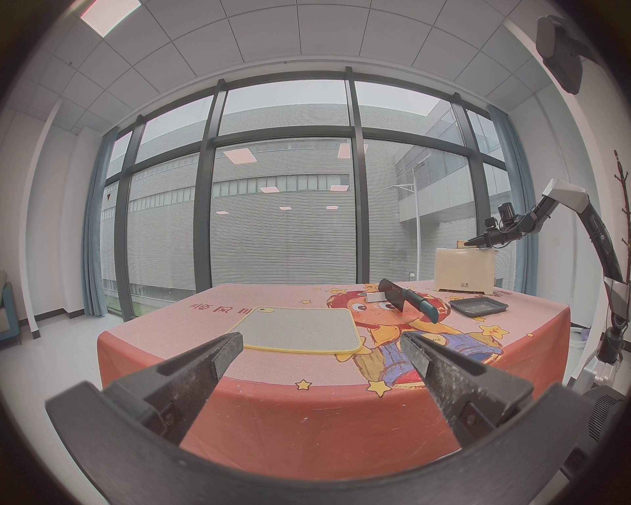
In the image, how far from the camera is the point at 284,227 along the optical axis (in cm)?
152.4

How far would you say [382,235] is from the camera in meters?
1.465

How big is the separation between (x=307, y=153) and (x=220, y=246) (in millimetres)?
1218

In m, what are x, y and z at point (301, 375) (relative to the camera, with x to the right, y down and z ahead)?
(-0.018, 0.167, 0.201)

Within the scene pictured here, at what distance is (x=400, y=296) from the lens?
40.3cm

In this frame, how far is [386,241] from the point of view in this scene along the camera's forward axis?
1.468 m

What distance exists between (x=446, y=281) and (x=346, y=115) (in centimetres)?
178.4

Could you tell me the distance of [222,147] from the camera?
4.914 ft

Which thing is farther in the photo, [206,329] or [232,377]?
[206,329]

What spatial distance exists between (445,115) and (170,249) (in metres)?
3.567

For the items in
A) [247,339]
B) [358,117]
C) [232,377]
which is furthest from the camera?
[358,117]

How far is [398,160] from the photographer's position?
1448mm

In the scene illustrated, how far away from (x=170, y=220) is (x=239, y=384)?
2064 mm

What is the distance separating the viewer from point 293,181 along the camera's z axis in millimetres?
1506

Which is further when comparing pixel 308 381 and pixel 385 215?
pixel 385 215

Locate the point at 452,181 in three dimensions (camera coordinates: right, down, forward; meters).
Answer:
(1.465, -0.750, 1.434)

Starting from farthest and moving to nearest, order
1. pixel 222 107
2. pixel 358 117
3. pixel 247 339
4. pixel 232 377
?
pixel 222 107, pixel 358 117, pixel 247 339, pixel 232 377

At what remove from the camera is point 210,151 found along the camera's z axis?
1424 millimetres

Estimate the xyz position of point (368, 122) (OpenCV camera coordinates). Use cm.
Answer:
(53.9, -130.7, 142.9)

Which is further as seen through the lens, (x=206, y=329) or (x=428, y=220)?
(x=428, y=220)

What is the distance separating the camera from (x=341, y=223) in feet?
4.958

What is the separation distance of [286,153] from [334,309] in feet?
5.080

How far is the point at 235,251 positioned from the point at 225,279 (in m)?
0.292
